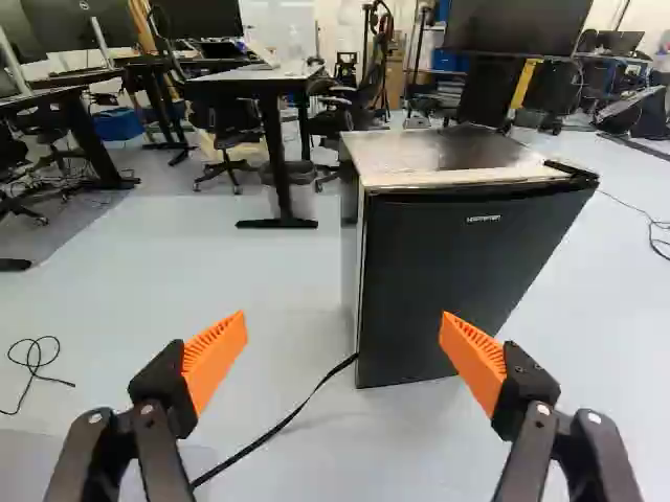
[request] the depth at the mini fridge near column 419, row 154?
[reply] 0.59 m.
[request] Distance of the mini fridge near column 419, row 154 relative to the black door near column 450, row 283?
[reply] 0.32 m.
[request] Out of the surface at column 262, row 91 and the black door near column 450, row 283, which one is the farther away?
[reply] The surface at column 262, row 91.
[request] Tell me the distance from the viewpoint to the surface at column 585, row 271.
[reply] 1.42 m.
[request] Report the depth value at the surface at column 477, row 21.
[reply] 2.91 m.
